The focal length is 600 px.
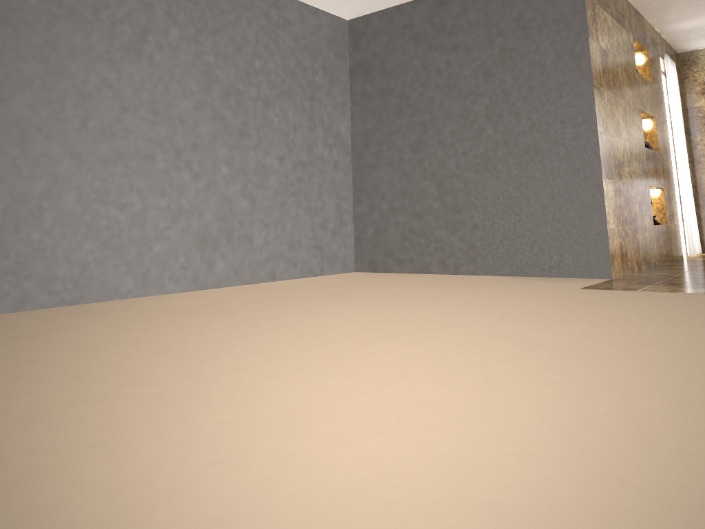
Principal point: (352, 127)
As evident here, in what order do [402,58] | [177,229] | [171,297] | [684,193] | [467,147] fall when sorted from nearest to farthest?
[171,297]
[177,229]
[467,147]
[402,58]
[684,193]

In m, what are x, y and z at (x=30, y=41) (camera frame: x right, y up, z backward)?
(-1.92, 0.51, -3.55)

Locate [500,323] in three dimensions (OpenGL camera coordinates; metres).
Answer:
(0.61, -0.81, -2.47)

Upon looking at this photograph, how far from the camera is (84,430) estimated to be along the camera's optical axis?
49.4 inches

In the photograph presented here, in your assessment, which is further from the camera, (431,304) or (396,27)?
(396,27)

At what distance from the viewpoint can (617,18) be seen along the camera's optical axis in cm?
532

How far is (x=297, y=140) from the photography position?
5254 mm

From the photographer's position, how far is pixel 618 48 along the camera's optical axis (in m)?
5.20

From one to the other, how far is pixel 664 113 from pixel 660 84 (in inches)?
12.5

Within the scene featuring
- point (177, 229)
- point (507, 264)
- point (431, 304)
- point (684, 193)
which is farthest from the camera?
point (684, 193)

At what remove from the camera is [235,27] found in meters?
4.85

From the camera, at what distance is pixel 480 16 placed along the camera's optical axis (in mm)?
5115

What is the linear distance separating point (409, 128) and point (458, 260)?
125 cm

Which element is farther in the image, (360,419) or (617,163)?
(617,163)

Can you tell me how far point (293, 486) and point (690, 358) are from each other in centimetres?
135

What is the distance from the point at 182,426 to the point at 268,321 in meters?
1.47

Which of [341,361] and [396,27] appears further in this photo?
[396,27]

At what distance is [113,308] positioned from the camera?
3.33 meters

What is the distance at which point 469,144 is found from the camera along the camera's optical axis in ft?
16.5

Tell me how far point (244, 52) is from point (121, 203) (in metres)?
1.62

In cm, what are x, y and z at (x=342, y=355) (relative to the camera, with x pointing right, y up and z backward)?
(-3, -74, -192)

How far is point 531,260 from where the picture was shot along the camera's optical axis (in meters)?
4.60

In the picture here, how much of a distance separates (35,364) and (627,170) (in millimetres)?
4475
